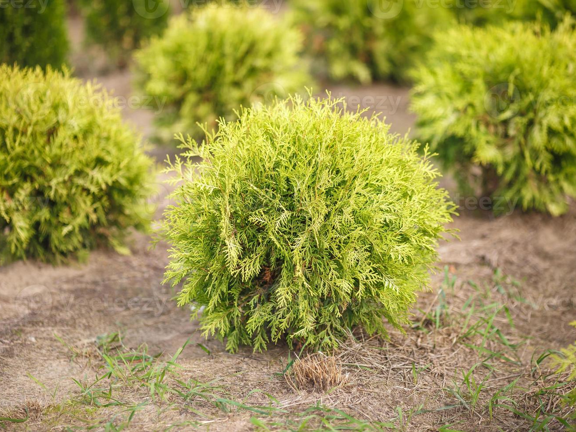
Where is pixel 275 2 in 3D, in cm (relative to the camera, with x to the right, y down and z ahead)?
(-36, -603, 1488)

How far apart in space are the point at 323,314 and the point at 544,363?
166 centimetres

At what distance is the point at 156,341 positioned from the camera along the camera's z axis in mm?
3834

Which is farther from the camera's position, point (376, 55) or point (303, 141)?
point (376, 55)

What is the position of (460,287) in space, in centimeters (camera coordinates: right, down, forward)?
(148, 61, 447)

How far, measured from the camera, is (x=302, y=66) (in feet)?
25.6

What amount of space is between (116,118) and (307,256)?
8.44ft

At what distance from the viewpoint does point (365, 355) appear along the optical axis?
3490 mm

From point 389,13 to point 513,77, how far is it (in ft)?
12.2

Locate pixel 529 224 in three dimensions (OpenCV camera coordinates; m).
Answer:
(2.60, 0.09, 5.60)

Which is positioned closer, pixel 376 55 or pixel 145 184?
pixel 145 184

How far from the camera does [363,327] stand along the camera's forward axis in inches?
148

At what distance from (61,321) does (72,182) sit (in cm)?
119

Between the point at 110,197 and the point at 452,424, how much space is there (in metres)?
3.43

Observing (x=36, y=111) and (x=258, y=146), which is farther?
(x=36, y=111)

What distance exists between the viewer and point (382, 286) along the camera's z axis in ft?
10.8

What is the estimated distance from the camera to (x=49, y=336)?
389cm

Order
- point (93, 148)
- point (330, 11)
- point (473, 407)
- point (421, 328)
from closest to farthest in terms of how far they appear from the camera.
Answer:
1. point (473, 407)
2. point (421, 328)
3. point (93, 148)
4. point (330, 11)

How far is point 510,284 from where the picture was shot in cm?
462

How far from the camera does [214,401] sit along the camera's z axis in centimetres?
304

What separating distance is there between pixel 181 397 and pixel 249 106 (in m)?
4.54

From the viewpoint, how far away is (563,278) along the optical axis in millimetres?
4740

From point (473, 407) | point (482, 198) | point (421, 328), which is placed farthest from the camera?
point (482, 198)
